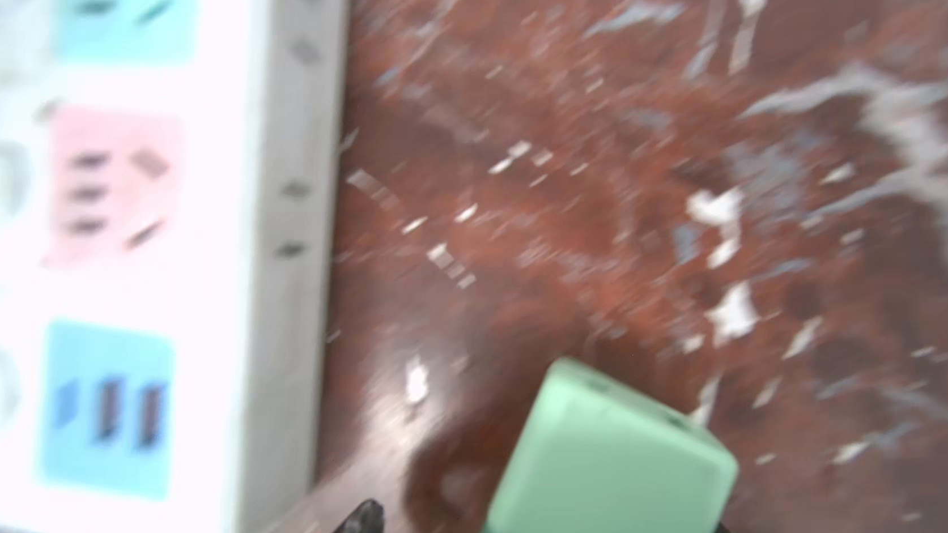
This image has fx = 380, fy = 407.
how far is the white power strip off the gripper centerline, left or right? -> 71 millimetres to the left.
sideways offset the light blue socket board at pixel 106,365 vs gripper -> 89 millimetres to the left.
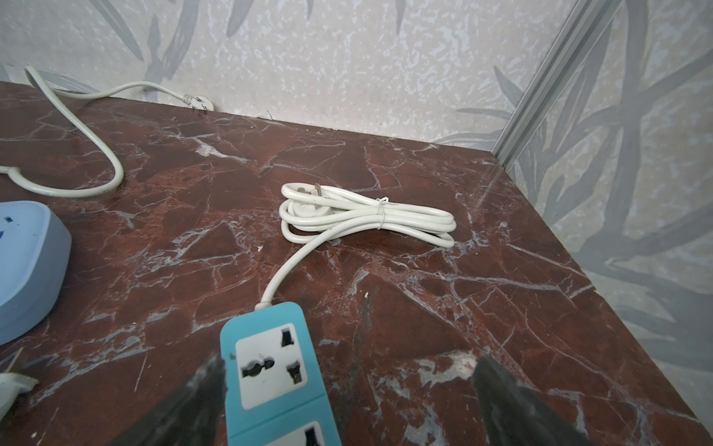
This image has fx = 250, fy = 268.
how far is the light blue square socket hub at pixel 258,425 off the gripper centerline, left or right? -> 42 millimetres to the left.
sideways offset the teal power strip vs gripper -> 33 millimetres to the left.
